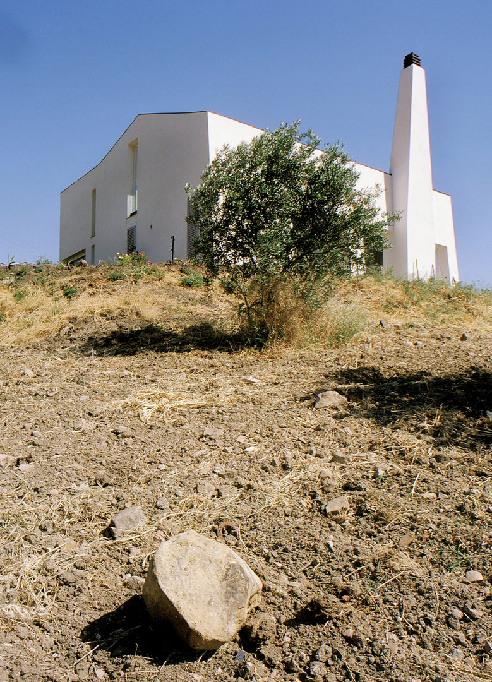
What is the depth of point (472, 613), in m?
2.32
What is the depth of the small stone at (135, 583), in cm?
264.1
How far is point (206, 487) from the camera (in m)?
3.40
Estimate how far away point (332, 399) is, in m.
4.57
